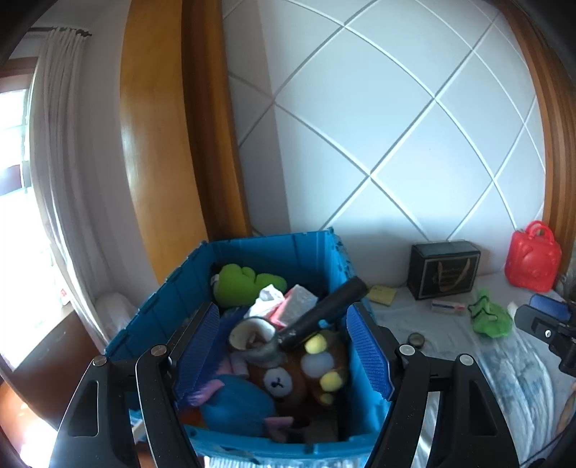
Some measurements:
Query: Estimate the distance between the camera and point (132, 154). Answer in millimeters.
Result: 604 mm
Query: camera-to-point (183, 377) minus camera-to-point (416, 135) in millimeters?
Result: -538 mm
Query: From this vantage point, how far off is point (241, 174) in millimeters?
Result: 710 mm
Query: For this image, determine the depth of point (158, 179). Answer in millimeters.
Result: 631 mm
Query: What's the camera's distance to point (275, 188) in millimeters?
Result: 754 mm
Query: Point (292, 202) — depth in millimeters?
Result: 766 mm
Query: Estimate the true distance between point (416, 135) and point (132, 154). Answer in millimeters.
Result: 1002 mm
